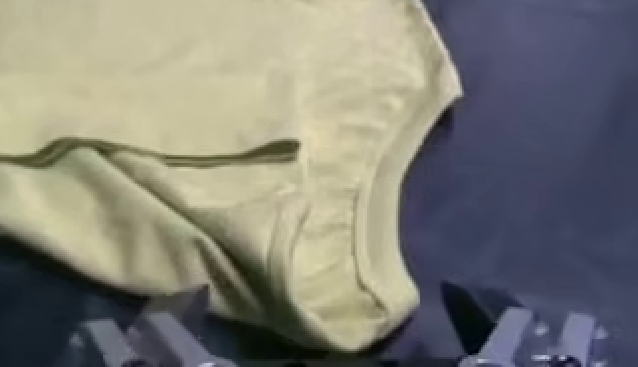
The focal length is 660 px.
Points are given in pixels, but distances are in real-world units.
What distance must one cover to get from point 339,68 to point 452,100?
0.226ft

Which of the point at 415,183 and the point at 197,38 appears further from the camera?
the point at 197,38

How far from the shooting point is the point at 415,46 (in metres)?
0.396

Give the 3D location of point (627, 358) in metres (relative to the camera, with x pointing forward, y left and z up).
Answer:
(0.250, -0.114, -0.064)

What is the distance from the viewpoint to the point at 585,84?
37.3cm

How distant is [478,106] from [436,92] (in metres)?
0.024

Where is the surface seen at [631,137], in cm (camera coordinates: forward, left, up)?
(34.1, -16.1, 2.4)

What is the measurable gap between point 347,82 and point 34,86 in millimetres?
172

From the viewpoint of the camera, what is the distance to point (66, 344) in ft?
0.806

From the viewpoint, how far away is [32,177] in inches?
11.48

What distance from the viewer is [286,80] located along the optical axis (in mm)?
369

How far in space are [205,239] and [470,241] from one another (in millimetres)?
114

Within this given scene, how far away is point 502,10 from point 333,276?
0.255m

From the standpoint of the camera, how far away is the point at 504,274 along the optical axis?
0.274 m

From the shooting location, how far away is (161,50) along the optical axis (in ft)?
1.271

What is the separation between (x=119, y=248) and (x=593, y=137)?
240 millimetres

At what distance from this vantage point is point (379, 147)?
1.079 ft

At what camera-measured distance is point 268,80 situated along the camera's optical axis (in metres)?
0.368

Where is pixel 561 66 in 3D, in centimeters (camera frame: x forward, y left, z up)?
(38.6, -14.3, 6.9)

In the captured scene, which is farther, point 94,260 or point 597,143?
point 597,143
